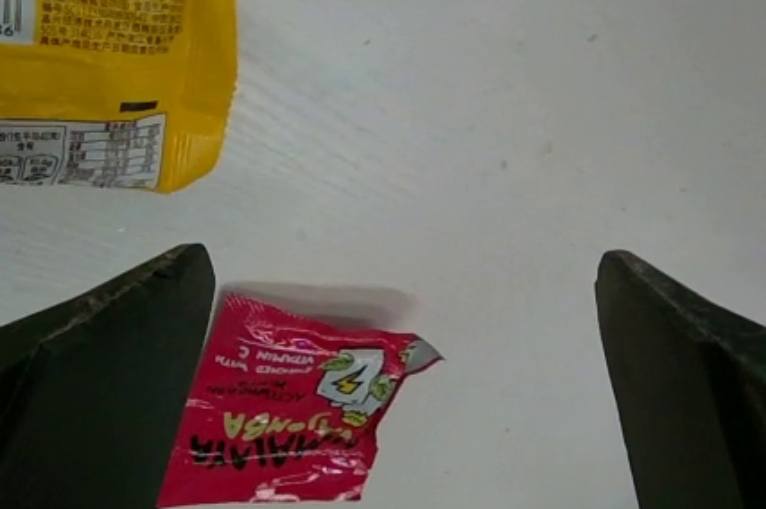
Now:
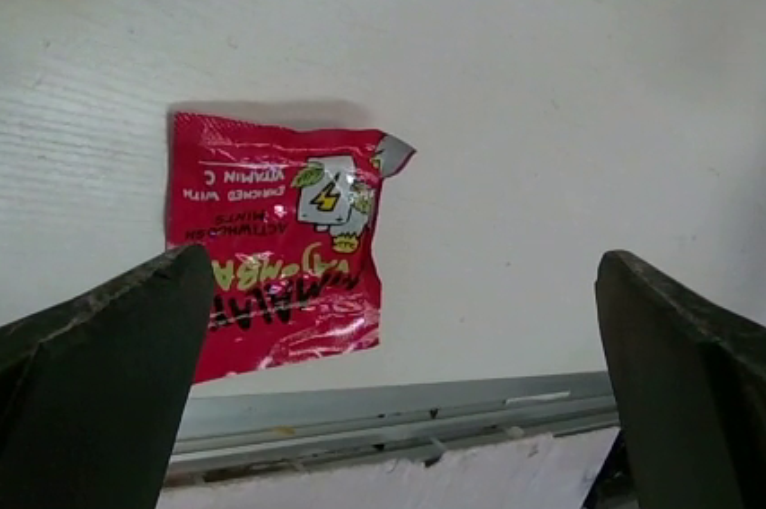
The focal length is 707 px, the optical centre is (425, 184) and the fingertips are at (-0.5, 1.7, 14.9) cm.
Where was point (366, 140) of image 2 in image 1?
[400, 339]
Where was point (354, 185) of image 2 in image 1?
[377, 376]
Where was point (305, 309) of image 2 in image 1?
[301, 458]
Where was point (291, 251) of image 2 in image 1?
[301, 415]
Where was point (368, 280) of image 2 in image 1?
[366, 446]
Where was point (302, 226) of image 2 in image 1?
[318, 399]
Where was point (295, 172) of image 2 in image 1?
[324, 359]
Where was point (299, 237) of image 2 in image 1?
[313, 406]
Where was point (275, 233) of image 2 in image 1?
[291, 400]
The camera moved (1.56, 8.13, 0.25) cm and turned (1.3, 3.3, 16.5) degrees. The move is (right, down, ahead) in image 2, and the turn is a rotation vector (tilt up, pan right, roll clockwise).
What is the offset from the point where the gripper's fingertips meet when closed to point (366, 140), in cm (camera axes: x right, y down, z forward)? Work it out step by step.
Same point in image 1: (400, 339)
Lens distortion: small
Corrected for the turn = (400, 339) rotated by (-1.3, -3.3, -16.5) degrees = (407, 363)
Parallax in y = 363 − 140 = 223 px
Pixels from centre = 363 − 184 = 179 px
Depth = (focal length × move down − pixels from centre × move ahead) / parallax = (707 × 8.13 − 179 × 0.25) / 223 = (5747.91 − 44.75) / 223 = 5703.16 / 223 = 25.6 cm
Right of the camera = (x − centre x) × depth / focal length = (366 − 425) × 25.6 / 707 = -2.1 cm
Down from the camera = (y − centre y) × depth / focal length = (140 − 184) × 25.6 / 707 = -1.6 cm
Offset = (right, down, depth) − fingertips = (-2.1, -1.6, 25.6) − (-0.5, 1.7, 14.9) = (-1.6, -3.3, 10.7) cm
Between the fingers? no
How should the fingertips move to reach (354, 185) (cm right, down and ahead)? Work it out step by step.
Same point in image 1: (377, 376)
Lens distortion: small
Corrected for the turn = (377, 376) rotated by (-1.3, -3.3, -16.5) degrees = (396, 405)
Parallax in y = 405 − 185 = 220 px
Pixels from centre = 405 − 184 = 221 px
Depth = (focal length × move down − pixels from centre × move ahead) / parallax = (707 × 8.13 − 221 × 0.25) / 220 = (5747.91 − 55.25) / 220 = 5692.66 / 220 = 25.9 cm
Right of the camera = (x − centre x) × depth / focal length = (354 − 425) × 25.9 / 707 = -2.6 cm
Down from the camera = (y − centre y) × depth / focal length = (185 − 184) × 25.9 / 707 = 0.0 cm
Offset = (right, down, depth) − fingertips = (-2.6, 0.0, 25.9) − (-0.5, 1.7, 14.9) = (-2.1, -1.7, 11.0) cm
Between the fingers? no
